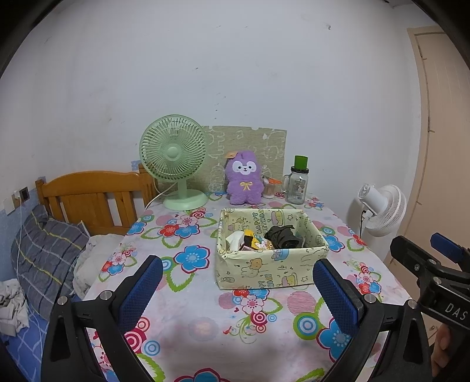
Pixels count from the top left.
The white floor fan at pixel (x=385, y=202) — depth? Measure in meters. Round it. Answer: 0.66 m
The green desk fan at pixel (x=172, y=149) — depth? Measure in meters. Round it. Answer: 0.48 m
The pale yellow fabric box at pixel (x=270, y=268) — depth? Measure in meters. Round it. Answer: 0.28 m
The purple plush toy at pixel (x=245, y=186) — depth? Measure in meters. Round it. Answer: 0.65 m
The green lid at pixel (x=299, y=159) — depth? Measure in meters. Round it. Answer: 0.63 m
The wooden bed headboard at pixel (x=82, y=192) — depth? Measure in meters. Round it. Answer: 0.68 m
